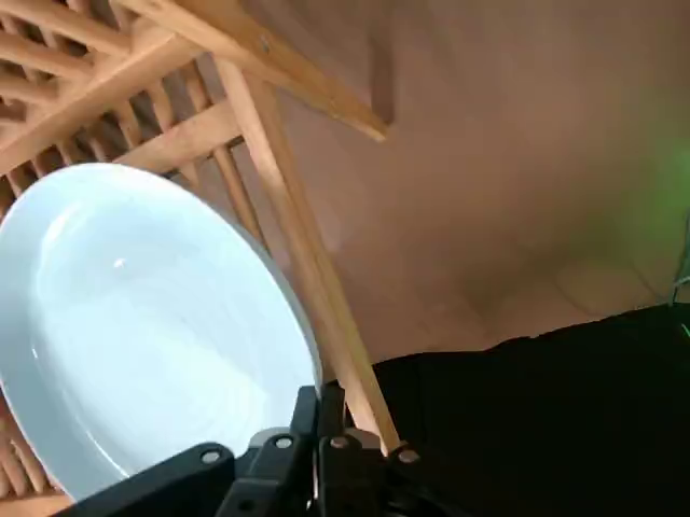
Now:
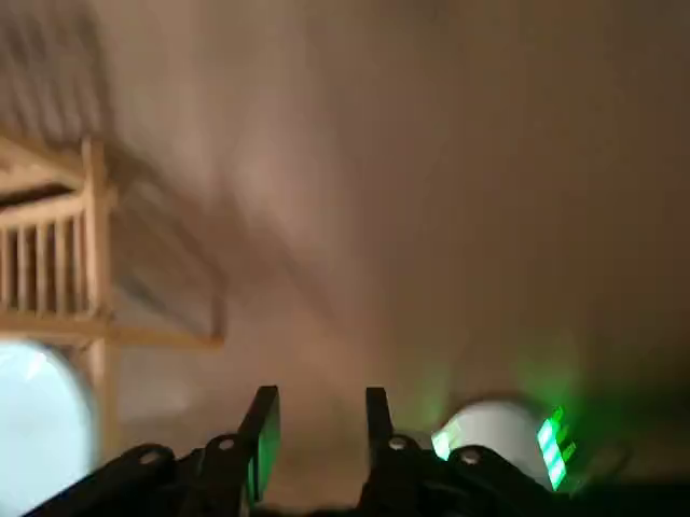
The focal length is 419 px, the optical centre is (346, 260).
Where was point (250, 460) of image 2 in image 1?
on the gripper
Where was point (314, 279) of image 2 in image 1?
out of view
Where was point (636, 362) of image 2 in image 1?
out of view
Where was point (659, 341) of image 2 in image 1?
out of view
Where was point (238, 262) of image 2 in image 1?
out of view
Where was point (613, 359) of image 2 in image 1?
out of view
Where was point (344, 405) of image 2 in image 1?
[597, 164]
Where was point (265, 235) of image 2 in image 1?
out of view
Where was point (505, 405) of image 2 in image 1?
out of view
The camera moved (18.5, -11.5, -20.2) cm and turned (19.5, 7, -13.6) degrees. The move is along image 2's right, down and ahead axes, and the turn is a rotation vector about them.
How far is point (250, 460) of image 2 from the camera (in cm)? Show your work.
In image 1: it moves with the camera, so can't triangulate
Depth ≈ 11.1 cm
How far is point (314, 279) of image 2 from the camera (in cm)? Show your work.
In image 1: out of view, so can't triangulate
Depth ≈ 49.6 cm
